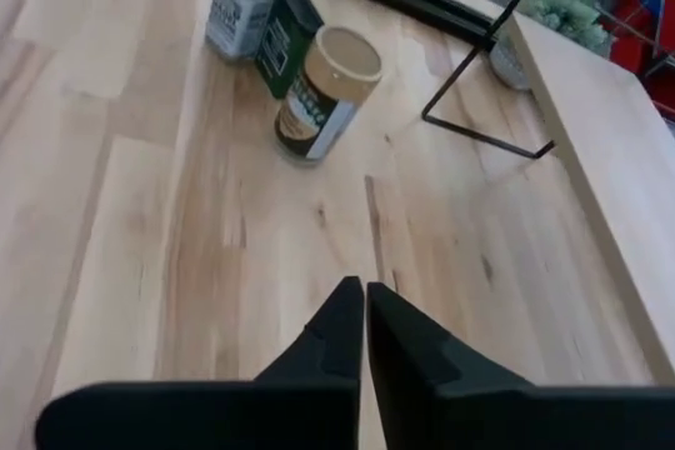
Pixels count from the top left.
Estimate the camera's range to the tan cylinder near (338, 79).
Its depth is about 29.3 cm.

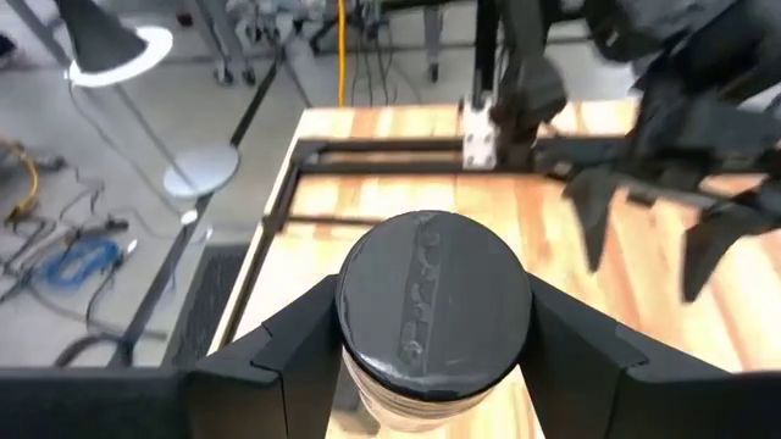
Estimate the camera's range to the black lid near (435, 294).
Its depth is about 8.8 cm.

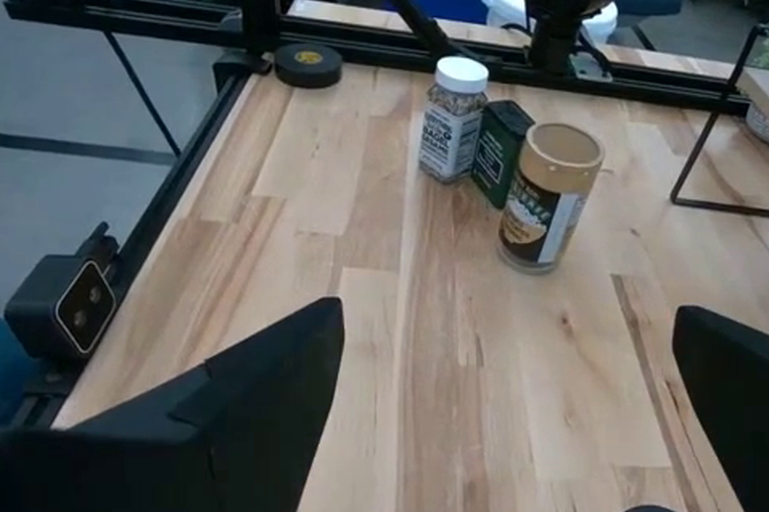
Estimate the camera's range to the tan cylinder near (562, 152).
Its depth is about 38.5 cm.

